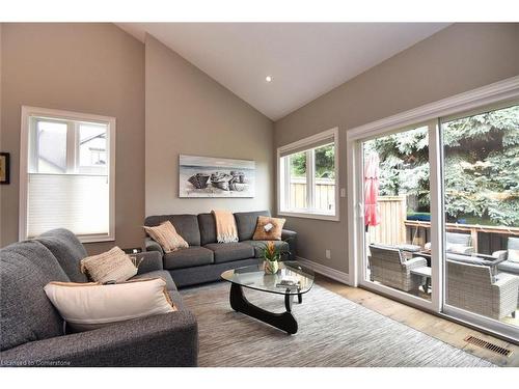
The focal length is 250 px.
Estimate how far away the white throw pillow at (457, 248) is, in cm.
229.9
